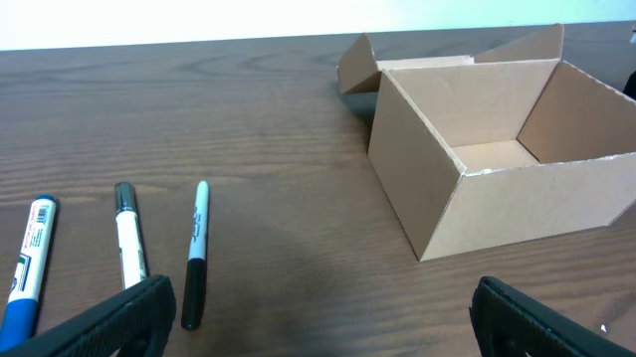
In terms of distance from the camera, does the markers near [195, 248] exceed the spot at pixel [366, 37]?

no

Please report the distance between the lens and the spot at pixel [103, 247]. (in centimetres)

about 25.8 centimetres

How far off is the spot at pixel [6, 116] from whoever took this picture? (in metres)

about 0.378 metres

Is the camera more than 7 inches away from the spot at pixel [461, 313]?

yes

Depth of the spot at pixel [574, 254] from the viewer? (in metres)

about 0.269 metres

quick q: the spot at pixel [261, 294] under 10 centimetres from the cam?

no

